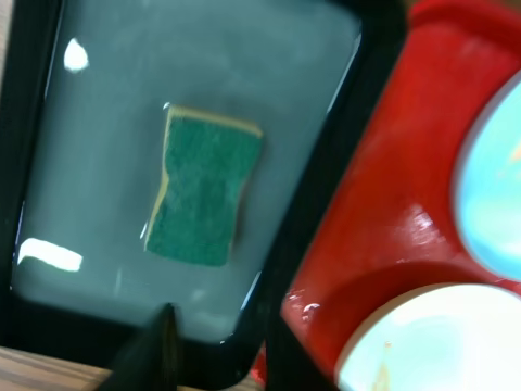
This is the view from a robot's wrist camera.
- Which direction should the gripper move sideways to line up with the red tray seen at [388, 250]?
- Right
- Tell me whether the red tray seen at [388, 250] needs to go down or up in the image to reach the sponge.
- Up
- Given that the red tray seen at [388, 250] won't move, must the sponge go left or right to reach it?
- Right
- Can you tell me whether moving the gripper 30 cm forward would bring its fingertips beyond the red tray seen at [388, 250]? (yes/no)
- Yes
